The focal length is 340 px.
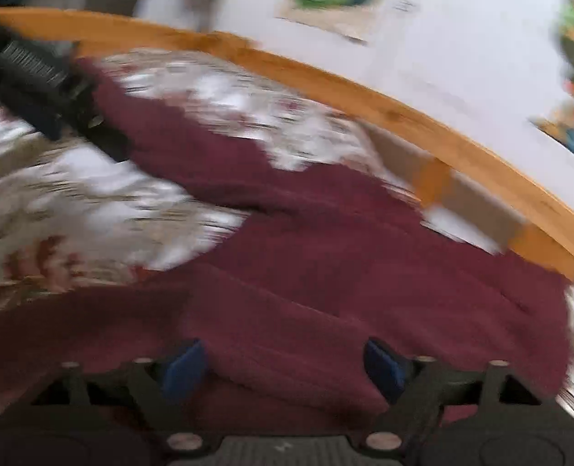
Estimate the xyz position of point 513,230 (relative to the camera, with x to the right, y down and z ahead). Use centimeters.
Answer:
(35.5, -1.1, 44.9)

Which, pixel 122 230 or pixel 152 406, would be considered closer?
pixel 152 406

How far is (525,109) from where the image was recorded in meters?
0.45

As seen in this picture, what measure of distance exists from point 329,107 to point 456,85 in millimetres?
238

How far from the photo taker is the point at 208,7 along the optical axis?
834mm

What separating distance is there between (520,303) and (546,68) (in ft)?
1.37

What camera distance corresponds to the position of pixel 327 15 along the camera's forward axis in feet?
2.07

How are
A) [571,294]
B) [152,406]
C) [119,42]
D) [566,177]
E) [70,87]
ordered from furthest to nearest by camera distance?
[119,42] → [566,177] → [571,294] → [70,87] → [152,406]

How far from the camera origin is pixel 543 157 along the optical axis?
44.0cm

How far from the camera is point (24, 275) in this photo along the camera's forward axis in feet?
0.68

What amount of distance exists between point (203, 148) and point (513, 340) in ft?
1.41

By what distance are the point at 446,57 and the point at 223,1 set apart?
640mm

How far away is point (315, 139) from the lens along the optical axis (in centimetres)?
53.7

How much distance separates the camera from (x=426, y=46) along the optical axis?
530mm

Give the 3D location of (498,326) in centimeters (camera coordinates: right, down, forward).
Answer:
(21.0, 8.8, 27.9)

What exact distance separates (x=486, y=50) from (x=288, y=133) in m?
0.40

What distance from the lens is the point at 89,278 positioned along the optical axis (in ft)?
0.80

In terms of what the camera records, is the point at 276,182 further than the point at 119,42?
No

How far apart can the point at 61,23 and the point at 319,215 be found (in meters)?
0.56

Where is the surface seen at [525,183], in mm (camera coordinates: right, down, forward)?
(356, -83, 415)

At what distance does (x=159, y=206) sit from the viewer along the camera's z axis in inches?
14.14

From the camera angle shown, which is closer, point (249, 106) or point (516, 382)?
point (516, 382)

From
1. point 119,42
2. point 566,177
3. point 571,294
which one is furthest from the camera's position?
point 119,42
